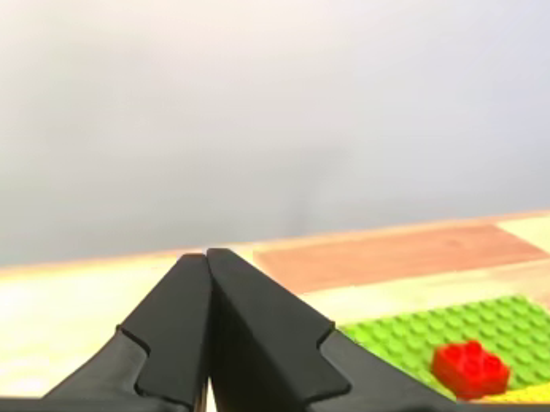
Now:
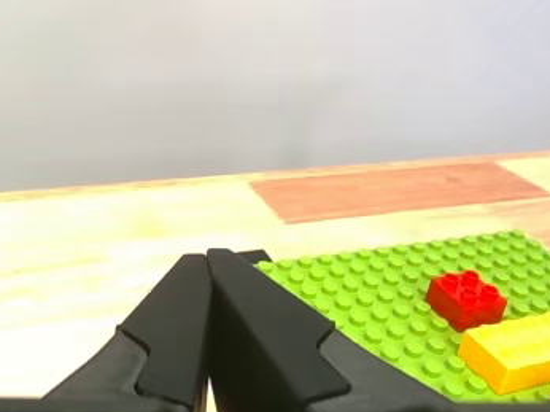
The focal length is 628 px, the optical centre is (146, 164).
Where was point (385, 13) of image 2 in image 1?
[381, 76]
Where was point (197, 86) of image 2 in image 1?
[200, 152]
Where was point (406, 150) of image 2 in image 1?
[409, 208]
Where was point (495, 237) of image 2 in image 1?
[497, 303]
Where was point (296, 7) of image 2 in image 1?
[293, 73]
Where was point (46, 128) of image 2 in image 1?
[53, 197]
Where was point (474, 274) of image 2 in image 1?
[477, 343]
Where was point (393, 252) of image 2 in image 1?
[396, 321]
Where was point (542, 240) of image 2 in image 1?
[545, 305]
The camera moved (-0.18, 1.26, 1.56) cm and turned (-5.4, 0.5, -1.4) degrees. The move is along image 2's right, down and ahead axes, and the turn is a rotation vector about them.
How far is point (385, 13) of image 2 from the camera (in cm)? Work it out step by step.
Same point in image 1: (381, 76)
Lens distortion: small
Corrected for the turn = (381, 76) rotated by (5.4, -0.5, 1.4) degrees = (382, 21)
Shift in y = 21 - 13 = 8 px, too small to triangulate
Estimated depth ≈ 113.2 cm
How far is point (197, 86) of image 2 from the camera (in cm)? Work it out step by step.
Same point in image 1: (200, 152)
Lens distortion: small
Corrected for the turn = (200, 152) rotated by (5.4, -0.5, 1.4) degrees = (196, 94)
Shift in y = 94 - 86 = 8 px, too small to triangulate
Estimated depth ≈ 108.2 cm
